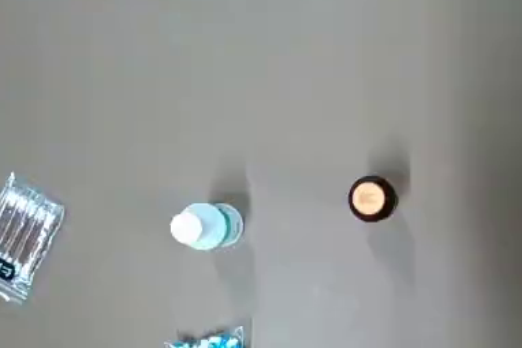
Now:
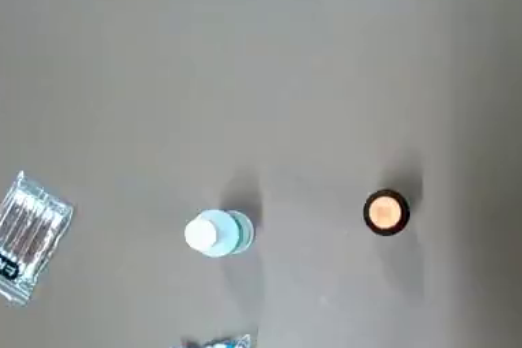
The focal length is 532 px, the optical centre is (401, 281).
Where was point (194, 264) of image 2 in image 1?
[184, 258]
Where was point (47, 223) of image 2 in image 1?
[39, 223]
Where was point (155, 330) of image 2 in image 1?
[150, 326]
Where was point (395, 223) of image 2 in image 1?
[379, 209]
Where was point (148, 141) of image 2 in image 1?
[134, 137]
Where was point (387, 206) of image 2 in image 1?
[370, 192]
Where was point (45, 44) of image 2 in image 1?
[29, 44]
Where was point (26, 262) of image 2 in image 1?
[22, 262]
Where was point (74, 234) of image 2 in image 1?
[67, 233]
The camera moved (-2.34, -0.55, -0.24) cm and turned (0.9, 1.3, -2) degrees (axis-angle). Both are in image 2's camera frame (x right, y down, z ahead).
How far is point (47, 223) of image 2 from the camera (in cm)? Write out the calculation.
In image 1: (39, 223)
Lens distortion: small
Corrected for the turn = (39, 223) rotated by (-0.9, -1.3, 2) degrees = (24, 218)
Disparity in x = 24 − 47 = -23 px
Pixels from centre = 24 − 401 = -377 px
Depth = (focal length × move right − pixels from centre × move ahead) / disparity = (532 × (-2.34) − (-377) × (-0.24)) / (-23) = (-1244.88 − 90.48) / (-23) = -1335.36 / (-23) = 58.1 cm
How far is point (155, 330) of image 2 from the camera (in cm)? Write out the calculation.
In image 1: (150, 326)
Lens distortion: small
Corrected for the turn = (150, 326) rotated by (-0.9, -1.3, 2) degrees = (133, 326)
Disparity in x = 133 − 155 = -22 px
Pixels from centre = 133 − 401 = -268 px
Depth = (focal length × move right − pixels from centre × move ahead) / disparity = (532 × (-2.34) − (-268) × (-0.24)) / (-22) = (-1244.88 − 64.32) / (-22) = -1309.2 / (-22) = 59.5 cm
